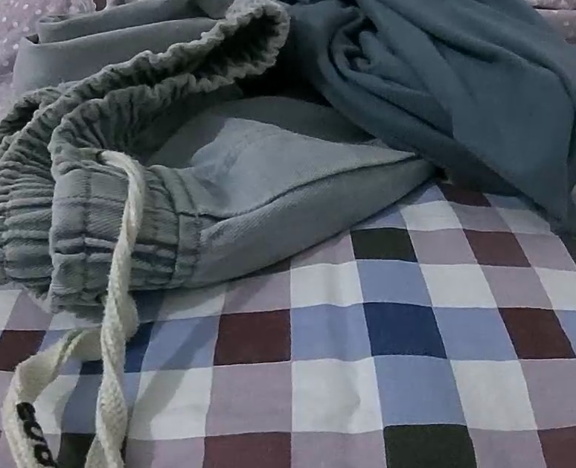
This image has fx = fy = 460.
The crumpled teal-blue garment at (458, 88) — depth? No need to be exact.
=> 193 mm
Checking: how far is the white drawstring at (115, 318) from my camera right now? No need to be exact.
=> 131 mm
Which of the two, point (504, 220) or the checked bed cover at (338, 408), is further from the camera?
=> point (504, 220)
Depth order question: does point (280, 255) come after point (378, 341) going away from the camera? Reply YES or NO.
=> YES
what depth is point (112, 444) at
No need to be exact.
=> 105 mm
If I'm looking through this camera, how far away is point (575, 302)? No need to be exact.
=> 153 mm
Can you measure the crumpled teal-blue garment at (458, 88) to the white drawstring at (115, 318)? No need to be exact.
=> 170 mm
